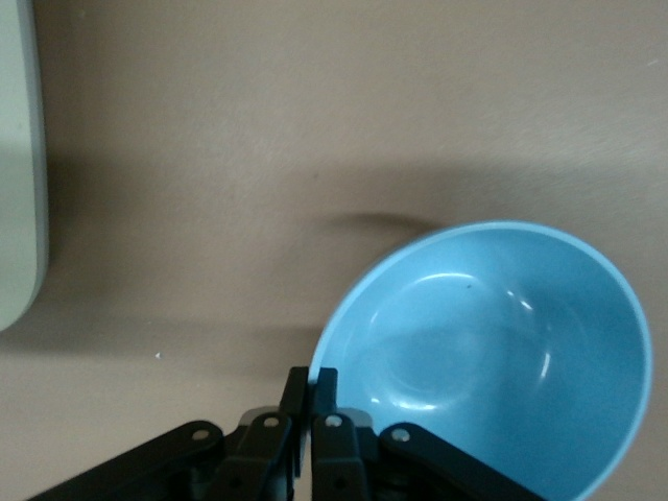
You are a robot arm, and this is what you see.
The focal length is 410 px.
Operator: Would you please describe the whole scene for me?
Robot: A black gripper reaches in from the bottom of the photo, with its jaws at the rim of an empty, glossy light blue bowl. The surface behind is plain and beige-brown, with soft shadows across it. A pale, rounded object is partly visible at the left edge.
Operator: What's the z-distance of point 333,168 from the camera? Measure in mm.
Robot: 187
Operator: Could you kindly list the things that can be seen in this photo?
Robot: There is a blue bowl, a black gripper, a pale object with a rounded corner, and a beige-brown surface.
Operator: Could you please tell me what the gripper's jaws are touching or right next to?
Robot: The rim of the blue bowl.
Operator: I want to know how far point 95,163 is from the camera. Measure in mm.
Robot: 186
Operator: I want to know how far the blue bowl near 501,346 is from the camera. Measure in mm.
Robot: 183
